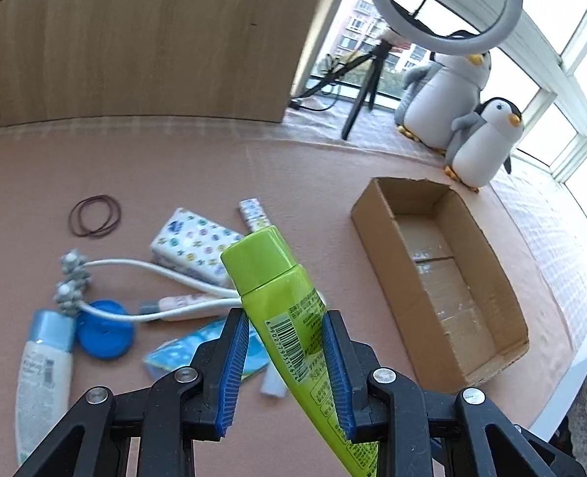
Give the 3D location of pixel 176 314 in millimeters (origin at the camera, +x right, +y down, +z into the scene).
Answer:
(-93, 61, 223)

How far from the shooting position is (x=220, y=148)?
386mm

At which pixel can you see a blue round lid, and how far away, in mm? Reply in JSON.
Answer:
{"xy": [106, 335], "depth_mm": 199}

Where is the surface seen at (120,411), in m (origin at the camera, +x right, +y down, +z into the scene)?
(-0.047, 0.047, 0.063)

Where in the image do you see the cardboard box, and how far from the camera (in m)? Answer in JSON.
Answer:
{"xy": [387, 222], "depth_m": 0.322}

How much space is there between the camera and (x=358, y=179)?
44.3 centimetres

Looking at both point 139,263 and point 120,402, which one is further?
point 139,263

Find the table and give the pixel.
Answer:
[13,188]

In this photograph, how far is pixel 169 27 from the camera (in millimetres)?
302

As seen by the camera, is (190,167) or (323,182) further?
(323,182)

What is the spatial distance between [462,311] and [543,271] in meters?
0.397

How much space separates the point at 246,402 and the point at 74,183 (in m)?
0.297

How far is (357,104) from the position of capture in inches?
18.92

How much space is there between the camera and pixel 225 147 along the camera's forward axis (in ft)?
1.278

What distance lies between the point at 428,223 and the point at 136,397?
0.447 m

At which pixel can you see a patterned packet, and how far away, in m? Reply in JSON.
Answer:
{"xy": [195, 247], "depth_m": 0.257}

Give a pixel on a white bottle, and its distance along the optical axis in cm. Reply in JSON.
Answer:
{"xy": [43, 370], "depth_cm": 14.8}

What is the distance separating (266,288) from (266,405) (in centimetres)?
16.8

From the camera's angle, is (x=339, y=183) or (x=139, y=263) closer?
(x=139, y=263)

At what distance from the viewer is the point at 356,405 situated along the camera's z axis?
6.9 cm

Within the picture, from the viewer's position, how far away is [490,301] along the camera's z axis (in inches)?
13.81

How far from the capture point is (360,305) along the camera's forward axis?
0.313 meters

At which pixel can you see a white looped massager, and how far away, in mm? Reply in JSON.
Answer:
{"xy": [146, 276], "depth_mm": 253}
